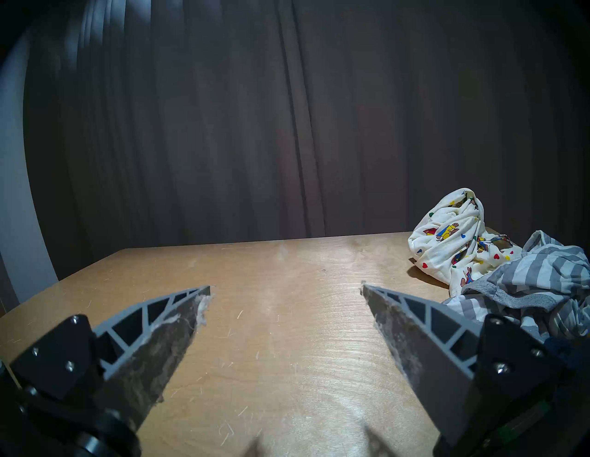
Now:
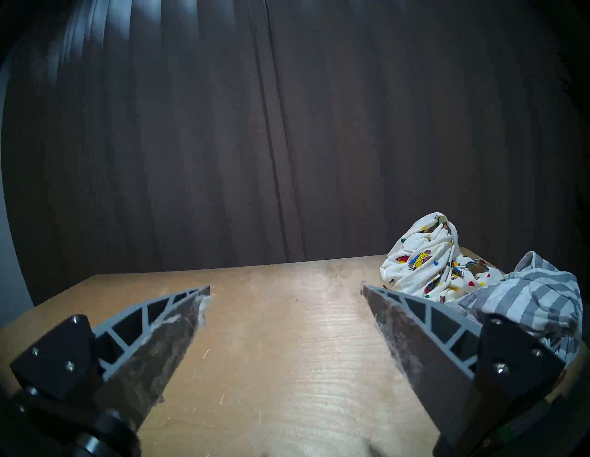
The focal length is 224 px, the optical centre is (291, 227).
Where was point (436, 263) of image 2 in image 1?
[463, 235]
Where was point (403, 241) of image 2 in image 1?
[431, 214]
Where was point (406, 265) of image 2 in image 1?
[433, 236]
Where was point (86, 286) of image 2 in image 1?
[114, 259]
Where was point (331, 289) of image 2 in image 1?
[357, 261]
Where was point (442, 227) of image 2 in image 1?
[469, 202]
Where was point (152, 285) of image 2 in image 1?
[180, 257]
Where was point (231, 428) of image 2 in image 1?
[268, 380]
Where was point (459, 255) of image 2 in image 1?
[484, 232]
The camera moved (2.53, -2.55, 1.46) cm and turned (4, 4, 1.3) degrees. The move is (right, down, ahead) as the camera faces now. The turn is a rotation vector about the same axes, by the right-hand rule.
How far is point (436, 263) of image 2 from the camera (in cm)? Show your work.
Match in image 1: (463, 235)
Lens distortion: too large to triangulate
Depth by eye ≈ 33.8 cm
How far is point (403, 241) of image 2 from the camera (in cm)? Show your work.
Match in image 1: (431, 214)
Lens distortion: too large to triangulate
Depth by eye ≈ 40.6 cm
